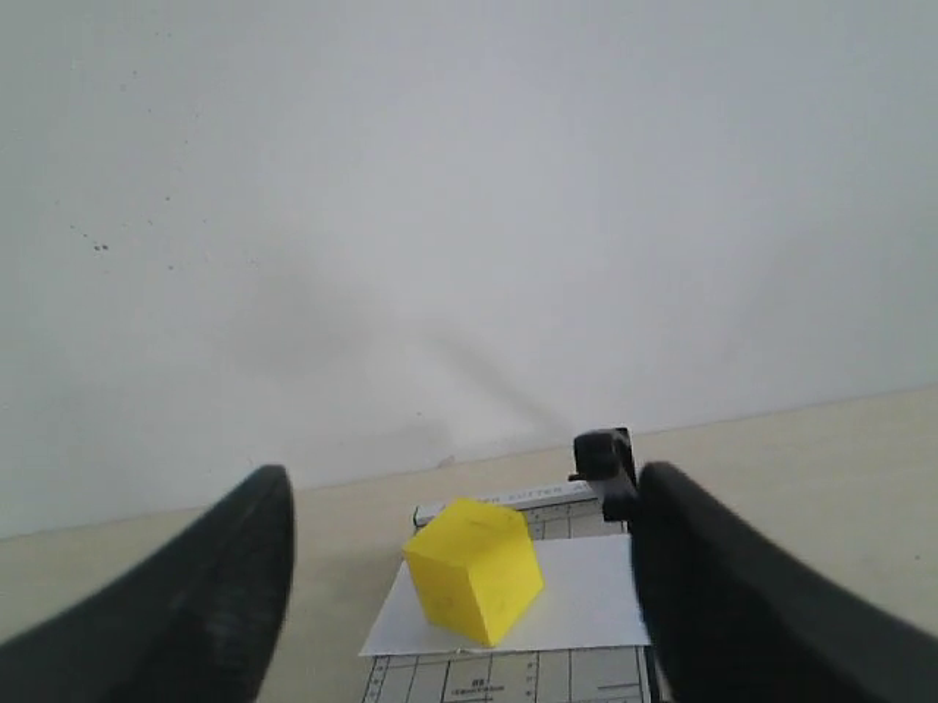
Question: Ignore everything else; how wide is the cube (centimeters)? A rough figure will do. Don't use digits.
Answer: ten centimetres

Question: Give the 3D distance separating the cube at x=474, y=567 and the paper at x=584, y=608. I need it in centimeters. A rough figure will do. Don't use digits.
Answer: eight centimetres

